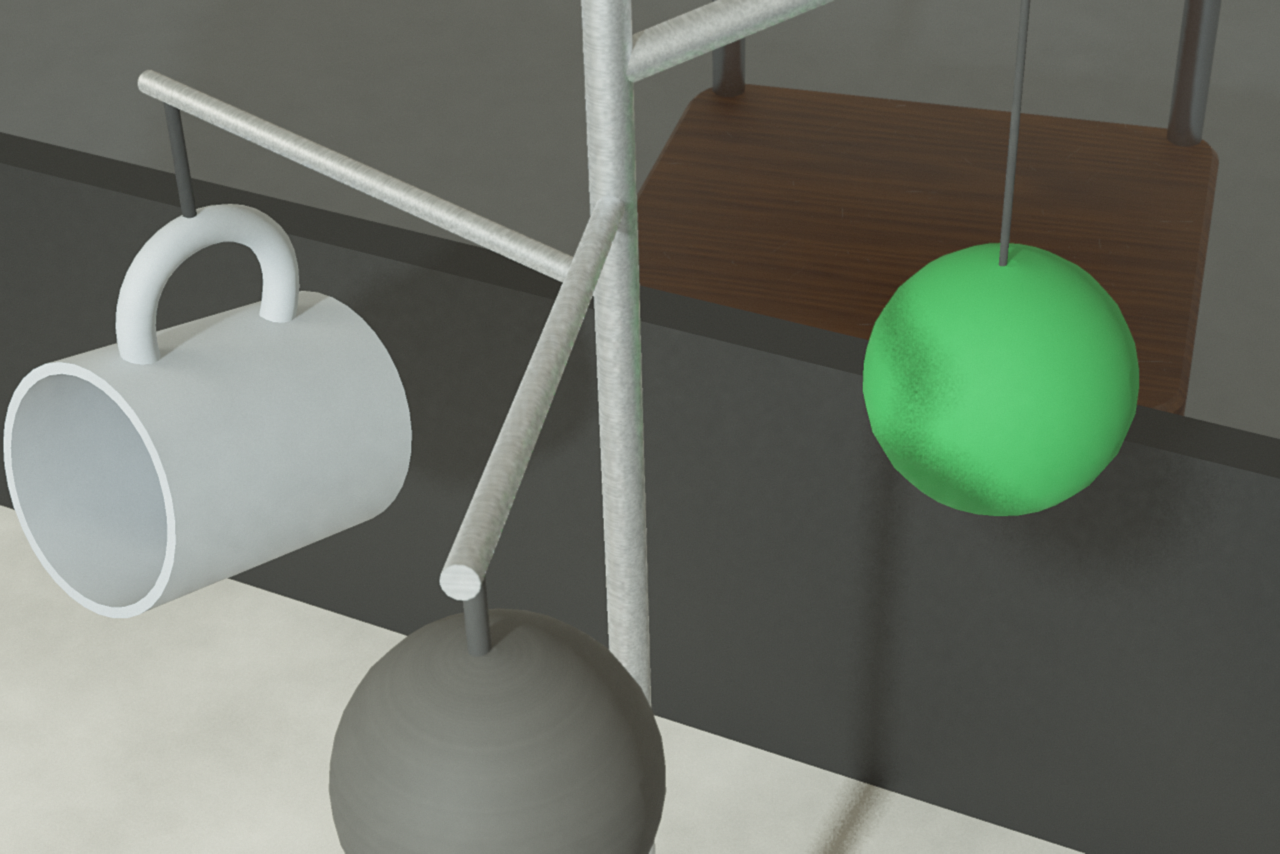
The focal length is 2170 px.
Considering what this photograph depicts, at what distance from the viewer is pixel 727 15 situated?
44.1 cm

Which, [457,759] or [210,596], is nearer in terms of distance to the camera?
[457,759]

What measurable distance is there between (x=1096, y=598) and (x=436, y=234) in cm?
192.5

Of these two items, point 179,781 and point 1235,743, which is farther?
point 179,781

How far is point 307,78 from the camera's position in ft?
9.529

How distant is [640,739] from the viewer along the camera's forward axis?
34.5 cm

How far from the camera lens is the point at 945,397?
50.3cm

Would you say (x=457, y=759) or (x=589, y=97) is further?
(x=589, y=97)

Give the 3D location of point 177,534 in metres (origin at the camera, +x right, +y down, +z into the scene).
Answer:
(-0.117, 0.027, 0.549)

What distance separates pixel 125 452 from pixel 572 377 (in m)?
0.184

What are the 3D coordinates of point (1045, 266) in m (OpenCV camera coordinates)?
(0.096, -0.038, 0.513)

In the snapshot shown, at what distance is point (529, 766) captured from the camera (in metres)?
0.331

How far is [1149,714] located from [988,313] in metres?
0.261

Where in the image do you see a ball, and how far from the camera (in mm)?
(1001, 380), 498 mm

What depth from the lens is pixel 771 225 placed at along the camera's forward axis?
1.660 m

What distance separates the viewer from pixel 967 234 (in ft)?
5.388

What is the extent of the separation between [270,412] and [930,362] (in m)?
0.179

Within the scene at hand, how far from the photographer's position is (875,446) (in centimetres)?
70.7
